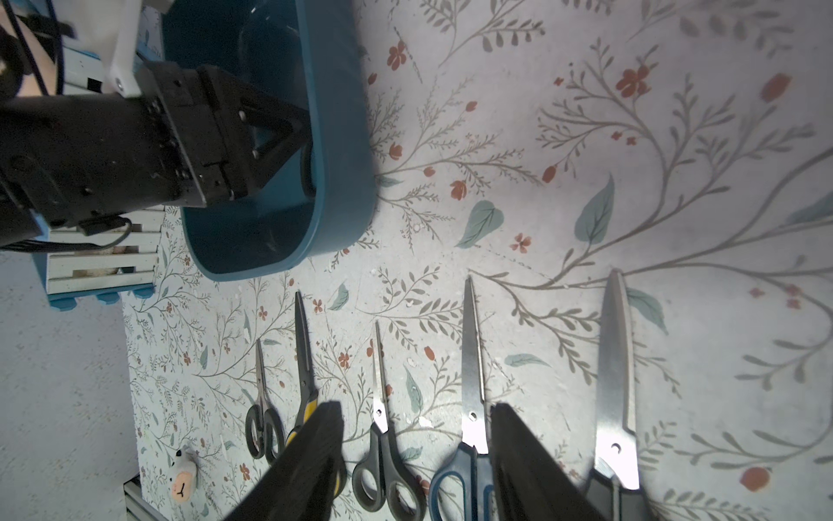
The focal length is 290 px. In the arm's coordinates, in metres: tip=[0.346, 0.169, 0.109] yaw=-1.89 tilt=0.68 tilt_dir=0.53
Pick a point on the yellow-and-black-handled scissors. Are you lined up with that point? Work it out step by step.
Yellow-and-black-handled scissors: pixel (310, 393)
Going straight down, the gripper lands at: (497, 340)
Gap right in the picture ≈ -0.165 m
Gap up in the picture ≈ -0.071 m
Picture right, in the arm's axes = (cos(yaw), sin(yaw)) = (cos(-1.89), sin(-1.89)) = (-0.314, -0.949)
Picture up, in the arm's axes = (-sin(yaw), cos(yaw)) = (0.949, -0.314)
Move = gap right × picture right + gap up × picture up = -0.165 × (-0.314, -0.949) + (-0.071) × (0.949, -0.314) = (-0.016, 0.179) m
Goal = tip + move = (0.346, 0.169) + (-0.016, 0.179) = (0.330, 0.348) m
Distance to move = √((-0.016)² + 0.179²) = 0.180 m
Lined up (within 0.02 m)? 0.180 ≥ 0.02, so no
